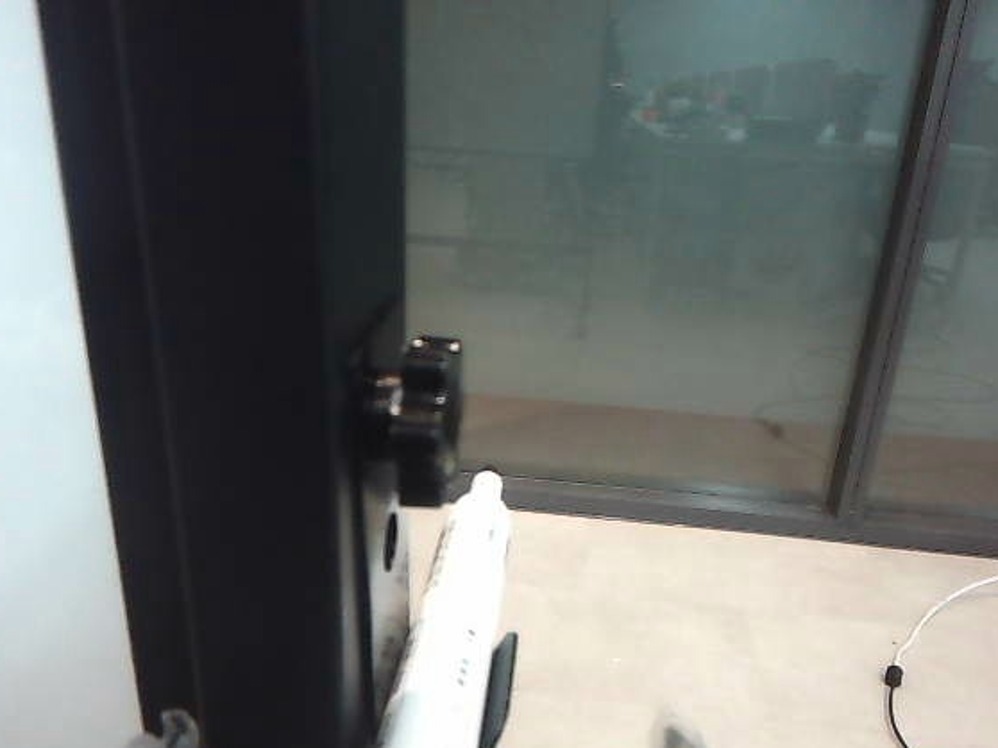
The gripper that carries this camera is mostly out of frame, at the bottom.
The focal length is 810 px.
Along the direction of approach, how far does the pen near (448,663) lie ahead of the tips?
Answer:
2.9 cm.
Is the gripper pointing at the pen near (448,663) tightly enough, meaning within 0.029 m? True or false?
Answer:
True.
